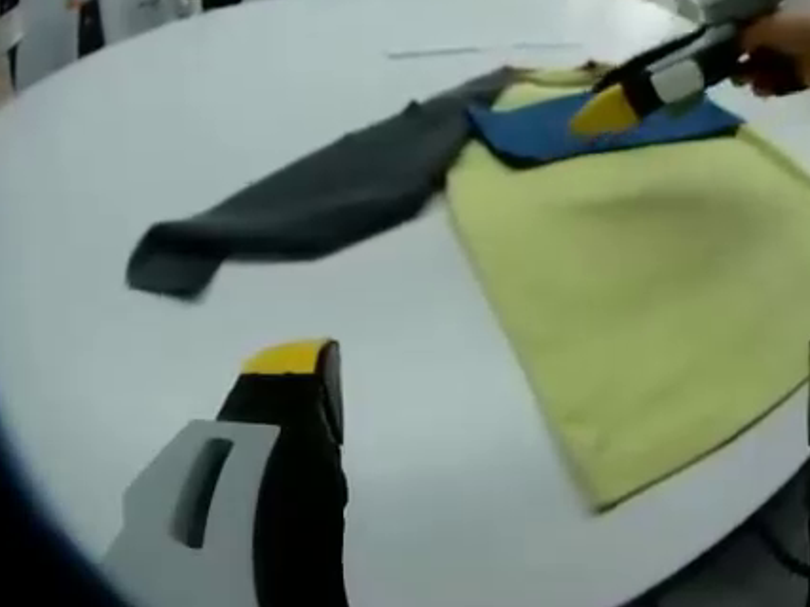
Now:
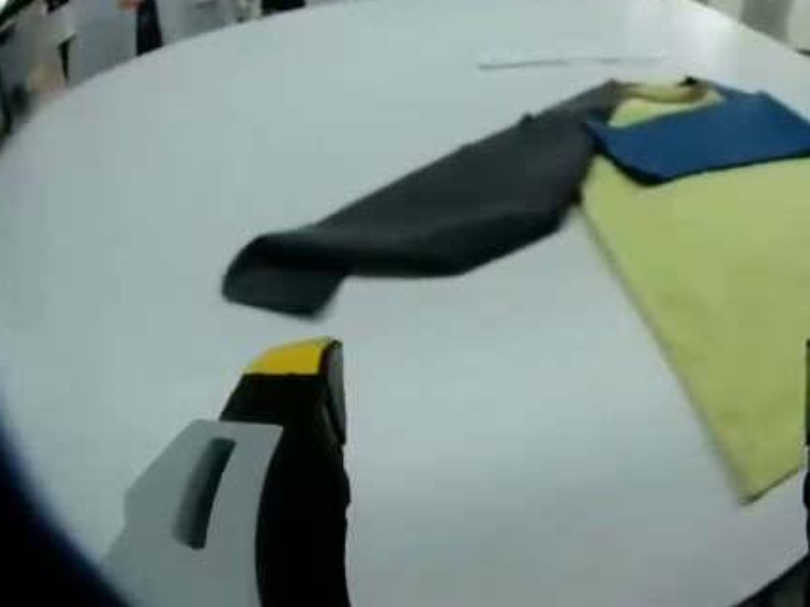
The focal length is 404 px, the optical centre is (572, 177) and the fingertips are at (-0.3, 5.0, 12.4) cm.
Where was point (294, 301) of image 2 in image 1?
[180, 285]
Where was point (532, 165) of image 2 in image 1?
[406, 151]
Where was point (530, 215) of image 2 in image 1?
[390, 200]
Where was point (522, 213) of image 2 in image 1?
[385, 198]
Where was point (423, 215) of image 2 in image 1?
[298, 201]
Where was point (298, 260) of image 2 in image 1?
[187, 246]
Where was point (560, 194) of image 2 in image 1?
[427, 179]
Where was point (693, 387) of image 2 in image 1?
[543, 380]
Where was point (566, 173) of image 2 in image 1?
[437, 158]
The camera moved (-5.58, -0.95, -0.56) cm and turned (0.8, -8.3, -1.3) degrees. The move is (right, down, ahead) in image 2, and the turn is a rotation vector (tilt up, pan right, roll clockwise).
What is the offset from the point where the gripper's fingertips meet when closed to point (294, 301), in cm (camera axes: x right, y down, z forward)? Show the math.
Same point in image 1: (180, 285)
Lens distortion: too large to triangulate
Depth by eye ≈ 20.2 cm
Right of the camera ≈ -17.6 cm
Down from the camera ≈ 7.9 cm
Offset = (right, down, depth) − fingertips = (-17.6, 7.9, 20.2) − (-0.3, 5.0, 12.4) = (-17.3, 2.9, 7.8) cm
If I closed now, would that point be between the fingertips? no
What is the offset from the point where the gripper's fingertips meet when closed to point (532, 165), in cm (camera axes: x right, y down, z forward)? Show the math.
Same point in image 1: (406, 151)
Lens distortion: too large to triangulate
Depth by eye ≈ 32.6 cm
Right of the camera = (x − centre x) × depth / focal length = (532 − 572) × 32.6 / 404 = -3.2 cm
Down from the camera = (y − centre y) × depth / focal length = (165 − 177) × 32.6 / 404 = -1.0 cm
Offset = (right, down, depth) − fingertips = (-3.2, -1.0, 32.6) − (-0.3, 5.0, 12.4) = (-2.9, -6.0, 20.2) cm
If I closed now, would that point be between the fingertips? no
